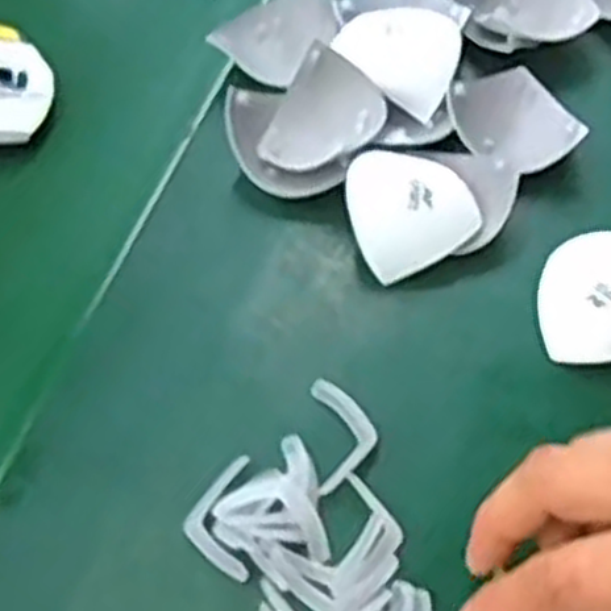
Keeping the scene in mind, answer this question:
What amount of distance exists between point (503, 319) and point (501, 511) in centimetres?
10.8

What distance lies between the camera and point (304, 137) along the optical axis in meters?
0.47

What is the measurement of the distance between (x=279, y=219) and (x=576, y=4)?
0.610 feet

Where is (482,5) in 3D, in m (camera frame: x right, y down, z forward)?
(0.089, -0.150, 0.512)

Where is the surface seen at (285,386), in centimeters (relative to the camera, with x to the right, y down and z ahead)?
(-0.7, 3.3, 43.2)

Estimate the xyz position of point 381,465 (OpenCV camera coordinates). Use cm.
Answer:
(3.0, 6.3, 40.6)

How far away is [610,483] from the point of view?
0.33 m

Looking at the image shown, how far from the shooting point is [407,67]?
0.48m

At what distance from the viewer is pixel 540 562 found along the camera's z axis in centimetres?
33.3

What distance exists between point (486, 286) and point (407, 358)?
5.0 cm

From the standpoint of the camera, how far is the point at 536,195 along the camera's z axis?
468mm

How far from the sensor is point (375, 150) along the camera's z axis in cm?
45.9

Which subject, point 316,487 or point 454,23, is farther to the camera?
point 454,23

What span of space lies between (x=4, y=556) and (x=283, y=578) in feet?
0.35

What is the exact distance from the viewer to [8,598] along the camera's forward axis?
405 millimetres

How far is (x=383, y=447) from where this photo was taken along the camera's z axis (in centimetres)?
41.0

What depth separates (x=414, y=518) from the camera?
1.297 ft

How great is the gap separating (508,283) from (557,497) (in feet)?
0.43

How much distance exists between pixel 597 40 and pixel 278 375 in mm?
238
